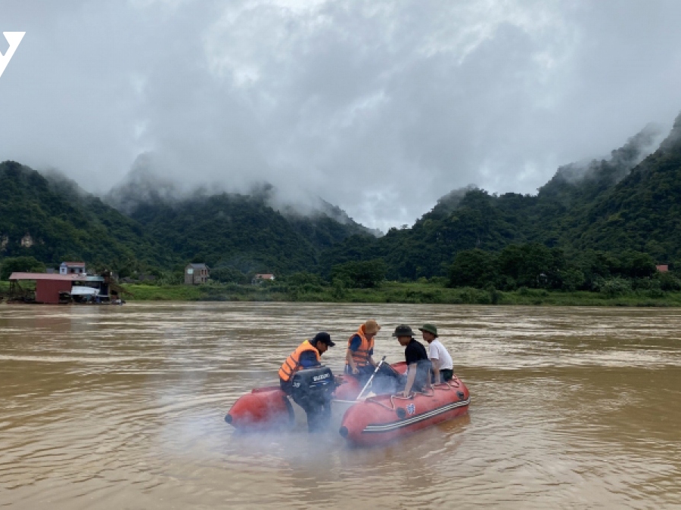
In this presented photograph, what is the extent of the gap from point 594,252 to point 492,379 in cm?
5791

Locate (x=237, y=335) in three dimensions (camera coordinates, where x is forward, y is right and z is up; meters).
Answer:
(22.00, -3.71, -2.93)

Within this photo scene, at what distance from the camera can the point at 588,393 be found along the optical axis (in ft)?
37.8

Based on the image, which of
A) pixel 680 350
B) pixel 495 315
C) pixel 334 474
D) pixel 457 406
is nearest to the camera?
pixel 334 474

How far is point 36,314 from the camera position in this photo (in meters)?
33.3

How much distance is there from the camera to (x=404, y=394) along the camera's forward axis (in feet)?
26.8

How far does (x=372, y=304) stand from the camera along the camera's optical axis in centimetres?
5800

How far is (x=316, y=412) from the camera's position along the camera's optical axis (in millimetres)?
7603

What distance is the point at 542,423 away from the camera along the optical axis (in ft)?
29.0

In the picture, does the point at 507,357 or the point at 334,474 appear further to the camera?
the point at 507,357

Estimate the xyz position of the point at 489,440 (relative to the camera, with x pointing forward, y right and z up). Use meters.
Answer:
(7.83, 1.85, -2.33)

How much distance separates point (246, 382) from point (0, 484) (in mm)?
6337

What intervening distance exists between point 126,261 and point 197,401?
71358mm

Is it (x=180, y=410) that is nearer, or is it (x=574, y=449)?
(x=574, y=449)

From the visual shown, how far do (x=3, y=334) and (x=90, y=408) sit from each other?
14.0 metres

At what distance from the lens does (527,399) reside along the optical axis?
1071cm

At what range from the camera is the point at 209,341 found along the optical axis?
65.1 ft

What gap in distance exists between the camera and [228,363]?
1445 cm

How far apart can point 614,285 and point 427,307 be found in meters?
20.1

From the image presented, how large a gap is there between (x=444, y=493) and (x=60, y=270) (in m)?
71.5

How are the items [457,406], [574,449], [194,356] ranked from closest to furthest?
1. [574,449]
2. [457,406]
3. [194,356]

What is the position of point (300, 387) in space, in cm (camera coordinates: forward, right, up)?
(738, -49, -159)

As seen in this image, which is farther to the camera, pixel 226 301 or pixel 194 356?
pixel 226 301
